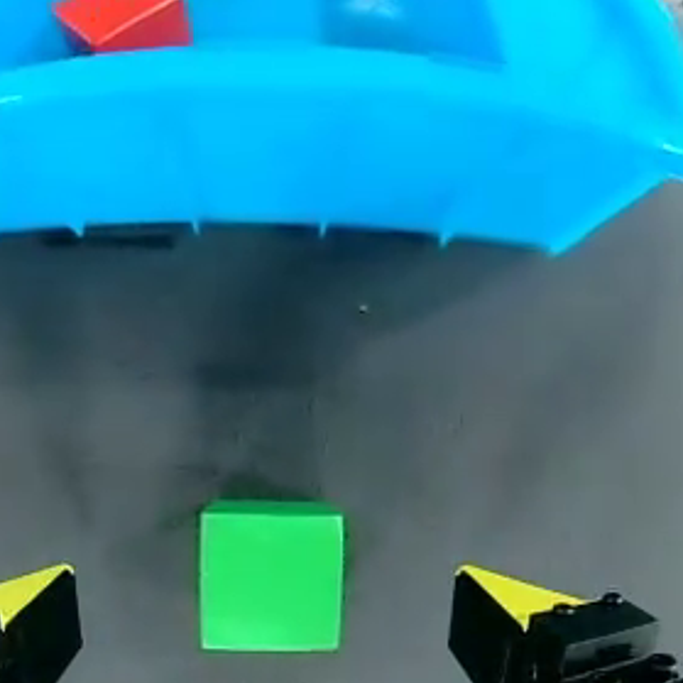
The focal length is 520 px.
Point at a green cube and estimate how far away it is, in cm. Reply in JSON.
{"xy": [270, 554], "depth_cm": 10.2}
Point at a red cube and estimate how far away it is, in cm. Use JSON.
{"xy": [123, 11], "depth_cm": 11.1}
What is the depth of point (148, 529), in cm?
12.9
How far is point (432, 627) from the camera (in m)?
0.13
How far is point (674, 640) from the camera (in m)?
0.13
